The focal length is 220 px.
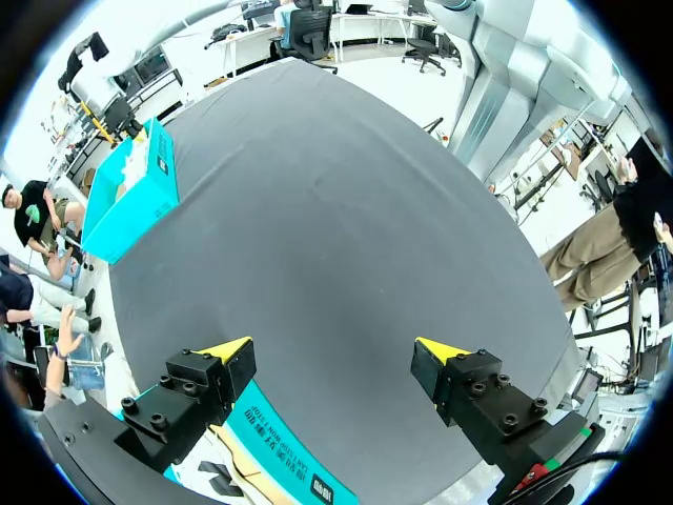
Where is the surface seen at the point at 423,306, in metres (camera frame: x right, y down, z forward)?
(0.153, 0.085, 0.357)

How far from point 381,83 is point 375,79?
0.123 m

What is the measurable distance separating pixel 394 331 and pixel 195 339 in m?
0.368

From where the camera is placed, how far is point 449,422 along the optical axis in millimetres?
62

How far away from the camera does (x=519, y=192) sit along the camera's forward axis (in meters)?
1.292

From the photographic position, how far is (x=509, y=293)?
0.356 meters

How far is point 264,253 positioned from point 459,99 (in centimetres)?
89.8

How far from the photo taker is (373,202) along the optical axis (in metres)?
0.428

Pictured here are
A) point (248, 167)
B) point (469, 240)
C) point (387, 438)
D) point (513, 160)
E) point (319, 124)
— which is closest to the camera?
point (387, 438)

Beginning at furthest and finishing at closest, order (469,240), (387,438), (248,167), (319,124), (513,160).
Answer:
(513,160) → (319,124) → (248,167) → (469,240) → (387,438)

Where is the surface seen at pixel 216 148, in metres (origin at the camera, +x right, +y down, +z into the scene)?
(-0.336, -0.308, 0.509)

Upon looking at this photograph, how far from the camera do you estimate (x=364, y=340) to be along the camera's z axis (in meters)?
0.342

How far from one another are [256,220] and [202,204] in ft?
0.527

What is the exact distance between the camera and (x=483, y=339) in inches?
12.98

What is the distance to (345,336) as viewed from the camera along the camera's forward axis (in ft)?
1.133

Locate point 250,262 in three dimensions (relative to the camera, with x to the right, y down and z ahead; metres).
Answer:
(-0.156, 0.009, 0.392)

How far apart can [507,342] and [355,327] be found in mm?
318

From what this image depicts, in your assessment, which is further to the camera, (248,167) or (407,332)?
(248,167)

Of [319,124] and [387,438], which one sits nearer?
[387,438]

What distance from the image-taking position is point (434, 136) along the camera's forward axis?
100.4cm

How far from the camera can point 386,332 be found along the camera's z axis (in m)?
0.345
